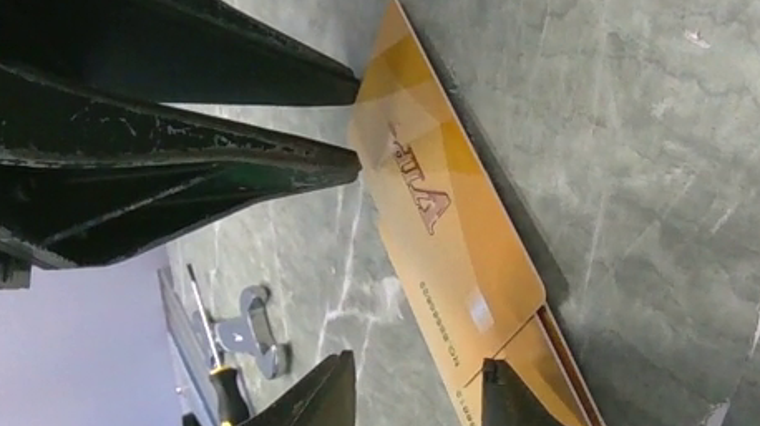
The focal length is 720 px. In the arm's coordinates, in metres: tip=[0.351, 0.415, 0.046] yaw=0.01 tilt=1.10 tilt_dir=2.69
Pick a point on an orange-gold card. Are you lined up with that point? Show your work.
Orange-gold card: pixel (462, 261)
Going straight down, the gripper lands at: (517, 337)
Gap right in the picture ≈ -0.023 m
Gap up in the picture ≈ 0.009 m
Picture right, in the arm's axes = (cos(yaw), sin(yaw)) = (cos(0.01), sin(0.01)) = (1.000, 0.010)
Picture up, in the arm's axes = (-sin(yaw), cos(yaw)) = (-0.010, 1.000)
Move = gap right × picture right + gap up × picture up = -0.023 × (1.000, 0.010) + 0.009 × (-0.010, 1.000) = (-0.023, 0.009) m
New position = tip + move = (0.351, 0.415) + (-0.023, 0.009) = (0.328, 0.424) m
Length of the move = √((-0.023)² + 0.009²) = 0.025 m
Lined up (within 0.02 m)? 0.025 ≥ 0.02, so no
